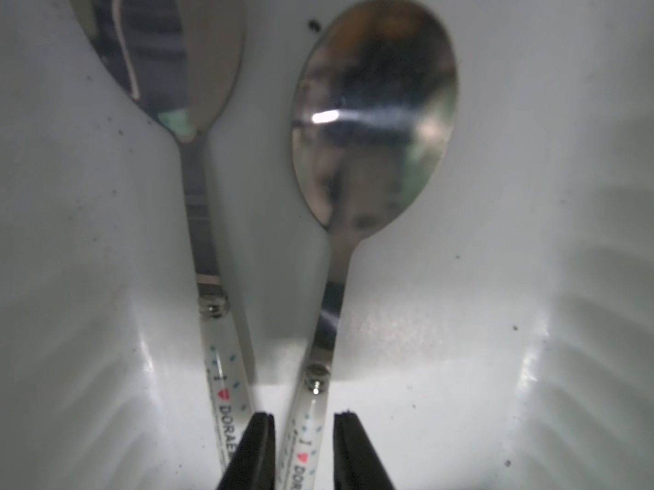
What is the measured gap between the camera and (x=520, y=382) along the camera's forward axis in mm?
116

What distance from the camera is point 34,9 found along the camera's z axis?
6.4 centimetres

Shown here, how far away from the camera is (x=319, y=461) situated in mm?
124

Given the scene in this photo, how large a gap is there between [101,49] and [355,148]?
6.1 cm

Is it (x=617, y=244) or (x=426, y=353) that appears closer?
(x=617, y=244)

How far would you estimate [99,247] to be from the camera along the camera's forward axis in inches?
3.20

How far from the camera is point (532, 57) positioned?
0.260ft

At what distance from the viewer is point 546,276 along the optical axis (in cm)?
10.0

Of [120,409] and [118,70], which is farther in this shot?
[120,409]

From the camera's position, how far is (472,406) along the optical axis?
0.12 metres

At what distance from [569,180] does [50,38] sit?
13.2 cm

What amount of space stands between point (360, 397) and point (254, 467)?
0.181 feet

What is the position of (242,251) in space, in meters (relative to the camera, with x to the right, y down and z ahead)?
(-0.026, 0.002, 0.091)

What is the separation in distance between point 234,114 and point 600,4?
8.8 centimetres

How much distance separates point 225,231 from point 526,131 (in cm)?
8.4

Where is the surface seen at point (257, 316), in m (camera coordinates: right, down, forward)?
(-0.023, 0.022, 0.101)

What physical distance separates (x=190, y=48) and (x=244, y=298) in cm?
6.4

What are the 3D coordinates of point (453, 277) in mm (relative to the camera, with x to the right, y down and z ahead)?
(39, 10, 101)

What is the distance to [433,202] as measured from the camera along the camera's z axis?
9.2 cm

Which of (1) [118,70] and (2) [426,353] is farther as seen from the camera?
(2) [426,353]

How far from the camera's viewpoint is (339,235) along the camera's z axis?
8.8 cm
